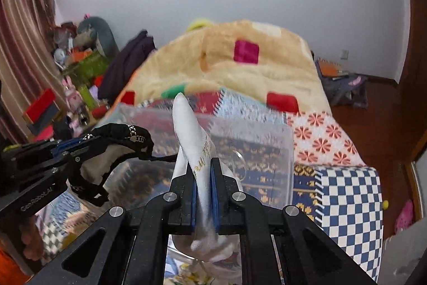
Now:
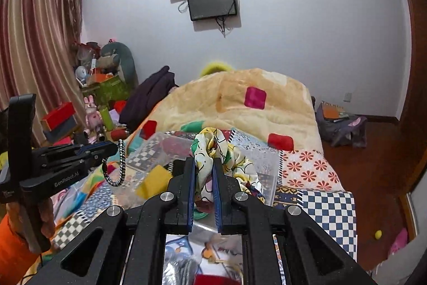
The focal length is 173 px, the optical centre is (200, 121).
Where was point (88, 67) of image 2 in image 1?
[66, 49]
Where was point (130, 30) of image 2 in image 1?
[105, 2]
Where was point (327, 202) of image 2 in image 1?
[351, 184]
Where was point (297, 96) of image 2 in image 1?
[294, 49]
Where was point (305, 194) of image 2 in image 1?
[324, 175]
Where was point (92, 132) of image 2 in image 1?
[75, 114]
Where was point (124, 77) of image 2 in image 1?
[103, 51]
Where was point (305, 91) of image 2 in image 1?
[303, 43]
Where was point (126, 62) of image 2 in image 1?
[103, 35]
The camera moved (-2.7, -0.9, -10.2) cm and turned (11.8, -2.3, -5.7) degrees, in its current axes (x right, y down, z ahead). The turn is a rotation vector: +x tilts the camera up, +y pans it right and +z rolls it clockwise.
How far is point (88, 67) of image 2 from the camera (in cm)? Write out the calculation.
Same point in image 1: (66, 49)
Lens distortion: too large to triangulate
Depth by eye ~ 163.1 cm
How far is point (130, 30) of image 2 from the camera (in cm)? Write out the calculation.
Same point in image 1: (105, 2)
Lens distortion: too large to triangulate
Depth by eye ~ 154.8 cm
